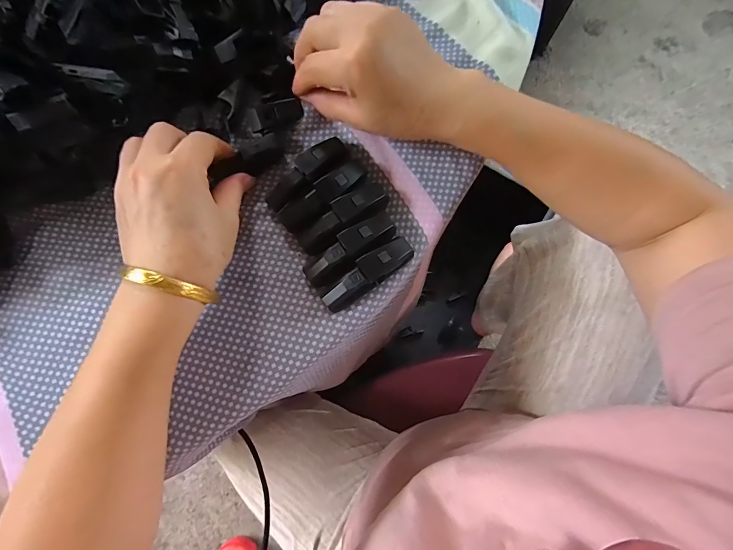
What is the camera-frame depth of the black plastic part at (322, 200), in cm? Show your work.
Edges: (284, 225), (360, 166)
Actual size parallel to the image plane: about 7.0 cm
Size in pixels = sqrt((360 - 284)^2 + (225 - 166)^2) = 96 px
Focal length: about 370 px
Distance = focal length * actual size / size in pixels = 370 * 7.0 / 96 = 27.0 cm
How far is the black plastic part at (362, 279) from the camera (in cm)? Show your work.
Edges: (323, 303), (407, 242)
Actual size parallel to the image plane: about 7.3 cm
Size in pixels = sqrt((407 - 323)^2 + (303 - 242)^2) = 104 px
Distance = focal length * actual size / size in pixels = 370 * 7.3 / 104 = 26.0 cm
